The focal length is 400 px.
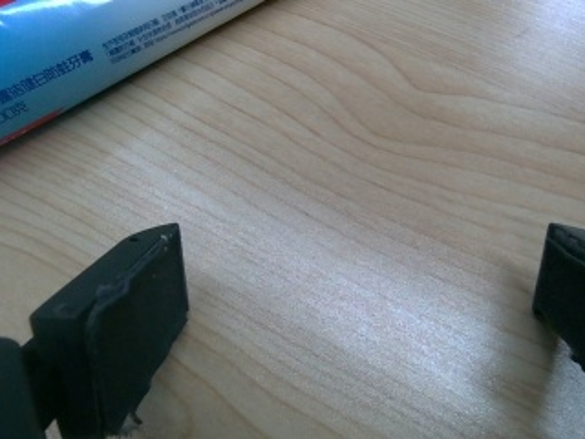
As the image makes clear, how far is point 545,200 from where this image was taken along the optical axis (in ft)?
0.36

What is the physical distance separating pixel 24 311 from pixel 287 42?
4.64 inches

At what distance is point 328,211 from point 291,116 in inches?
1.46

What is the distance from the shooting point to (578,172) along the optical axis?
0.369 feet

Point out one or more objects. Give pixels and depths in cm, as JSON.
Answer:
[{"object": "tube", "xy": [48, 55], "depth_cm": 11.5}]

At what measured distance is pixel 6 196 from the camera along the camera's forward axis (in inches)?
4.91

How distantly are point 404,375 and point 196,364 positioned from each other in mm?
50

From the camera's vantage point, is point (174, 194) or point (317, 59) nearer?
point (174, 194)

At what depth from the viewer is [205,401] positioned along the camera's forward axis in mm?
94

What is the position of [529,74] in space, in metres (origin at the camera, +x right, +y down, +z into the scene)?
(0.083, -0.051, 0.131)

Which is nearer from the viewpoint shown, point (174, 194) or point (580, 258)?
point (580, 258)

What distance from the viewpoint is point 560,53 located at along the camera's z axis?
13.5 centimetres

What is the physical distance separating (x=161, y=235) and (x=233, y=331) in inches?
1.27

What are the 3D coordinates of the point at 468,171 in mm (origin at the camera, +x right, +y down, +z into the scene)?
(53, -15, 116)

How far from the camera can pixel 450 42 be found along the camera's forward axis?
14.1 centimetres

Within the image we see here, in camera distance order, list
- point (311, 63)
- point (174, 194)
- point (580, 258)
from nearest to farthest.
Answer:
point (580, 258)
point (174, 194)
point (311, 63)

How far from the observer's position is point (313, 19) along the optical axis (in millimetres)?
151

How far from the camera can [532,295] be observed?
9.8 cm
